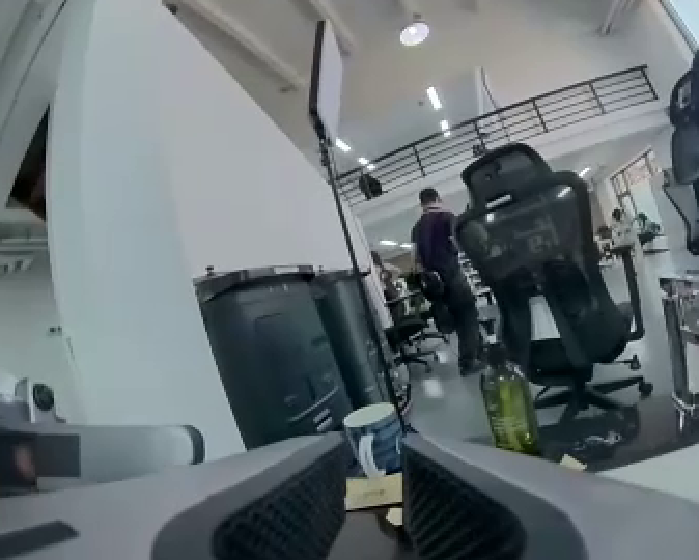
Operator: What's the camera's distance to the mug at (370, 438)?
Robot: Roughly 37.5 centimeters.
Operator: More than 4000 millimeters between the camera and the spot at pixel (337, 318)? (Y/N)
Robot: N.
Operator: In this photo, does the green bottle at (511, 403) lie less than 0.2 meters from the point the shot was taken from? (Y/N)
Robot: N.
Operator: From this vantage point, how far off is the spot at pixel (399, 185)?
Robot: Roughly 593.3 centimeters.
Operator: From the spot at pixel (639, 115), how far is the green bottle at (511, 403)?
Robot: Roughly 623.4 centimeters.
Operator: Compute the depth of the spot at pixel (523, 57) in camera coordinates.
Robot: Roughly 473.1 centimeters.
